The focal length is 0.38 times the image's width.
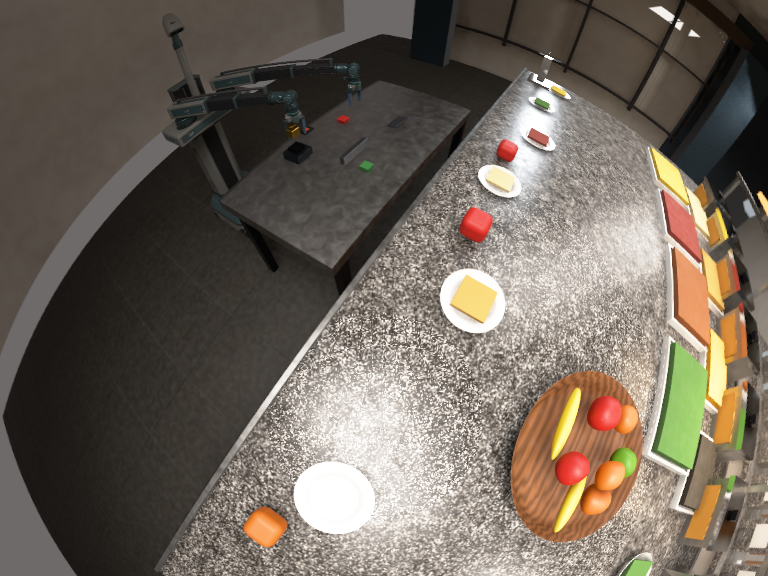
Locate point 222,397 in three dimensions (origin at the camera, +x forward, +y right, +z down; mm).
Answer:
(1689, -1112, 754)

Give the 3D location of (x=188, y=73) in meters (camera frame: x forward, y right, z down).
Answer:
(1.130, -1.185, -1.300)

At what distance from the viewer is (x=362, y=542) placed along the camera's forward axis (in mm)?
683

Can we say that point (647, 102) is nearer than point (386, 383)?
No

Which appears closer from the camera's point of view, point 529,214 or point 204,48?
point 529,214

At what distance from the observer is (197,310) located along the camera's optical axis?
195.2 centimetres

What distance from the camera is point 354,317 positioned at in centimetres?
102.3

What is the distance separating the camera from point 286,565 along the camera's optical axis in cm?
62.0

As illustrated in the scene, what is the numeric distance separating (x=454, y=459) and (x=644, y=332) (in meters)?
1.127

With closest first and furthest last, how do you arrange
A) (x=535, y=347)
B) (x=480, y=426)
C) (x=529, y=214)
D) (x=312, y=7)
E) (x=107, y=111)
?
(x=480, y=426) < (x=535, y=347) < (x=529, y=214) < (x=107, y=111) < (x=312, y=7)

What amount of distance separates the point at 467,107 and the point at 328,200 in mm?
3116

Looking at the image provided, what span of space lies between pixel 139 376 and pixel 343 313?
2.038 m

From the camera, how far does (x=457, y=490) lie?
770mm

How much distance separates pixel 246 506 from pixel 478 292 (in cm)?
114.1

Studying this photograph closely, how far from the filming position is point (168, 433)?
1.526 meters

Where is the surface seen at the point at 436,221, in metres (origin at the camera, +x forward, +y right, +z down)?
(1.220, 0.227, -0.288)

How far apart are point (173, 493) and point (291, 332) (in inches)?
62.58

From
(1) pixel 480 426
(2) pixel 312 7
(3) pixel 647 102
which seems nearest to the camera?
(1) pixel 480 426

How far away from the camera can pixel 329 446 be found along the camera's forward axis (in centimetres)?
82.8

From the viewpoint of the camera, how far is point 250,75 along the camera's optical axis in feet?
4.241

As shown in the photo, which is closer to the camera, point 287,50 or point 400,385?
point 400,385

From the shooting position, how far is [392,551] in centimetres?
67.0

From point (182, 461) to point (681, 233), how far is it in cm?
388.4
